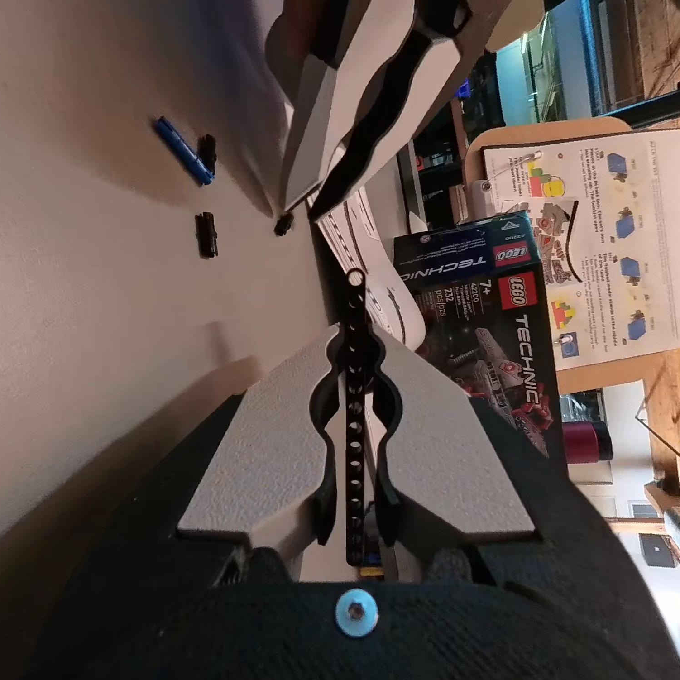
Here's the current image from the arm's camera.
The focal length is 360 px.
1. Guess how far the point at (568, 305) is from the lens. Report lengths in inches. Round it. Digits only.
18
2. how far away is the point at (74, 119) from the point at (308, 314)
Report lengths in inches. Round it. Digits only.
5
3. In this picture, how far from the camera is the point at (22, 151) in inches? Round it. Digits only.
4
4. Report the depth value at the point at (197, 473). Report lengths in inches. Round it. Digits only.
3
